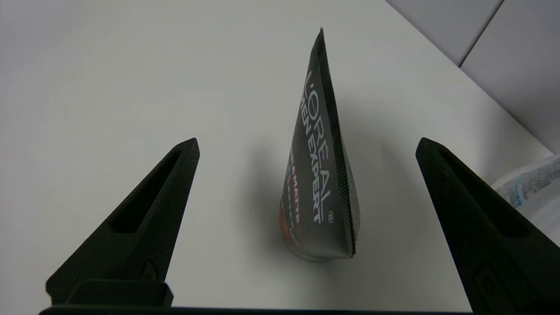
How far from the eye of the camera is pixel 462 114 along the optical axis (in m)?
0.241

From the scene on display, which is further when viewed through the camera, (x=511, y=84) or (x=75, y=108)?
(x=75, y=108)

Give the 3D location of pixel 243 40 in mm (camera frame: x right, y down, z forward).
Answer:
(-40, -123, 294)

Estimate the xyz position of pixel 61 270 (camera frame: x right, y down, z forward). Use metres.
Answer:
(-0.049, 0.025, 0.062)

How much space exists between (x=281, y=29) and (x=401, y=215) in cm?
22.0

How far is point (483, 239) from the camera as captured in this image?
0.076 metres

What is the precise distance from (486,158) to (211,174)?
217mm

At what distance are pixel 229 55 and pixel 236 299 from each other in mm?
222

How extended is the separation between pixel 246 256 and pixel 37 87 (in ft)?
0.888

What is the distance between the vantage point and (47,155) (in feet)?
0.789

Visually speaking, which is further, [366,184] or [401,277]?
[366,184]

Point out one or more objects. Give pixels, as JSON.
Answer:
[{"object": "tube", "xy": [317, 175]}]

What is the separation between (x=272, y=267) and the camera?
19.0 centimetres

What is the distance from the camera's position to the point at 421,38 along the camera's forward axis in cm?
28.6

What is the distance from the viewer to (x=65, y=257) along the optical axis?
0.656 ft

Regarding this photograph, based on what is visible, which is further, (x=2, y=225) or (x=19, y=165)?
(x=19, y=165)

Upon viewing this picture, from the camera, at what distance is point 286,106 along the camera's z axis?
25.3 cm

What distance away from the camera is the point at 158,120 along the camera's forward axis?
0.828ft
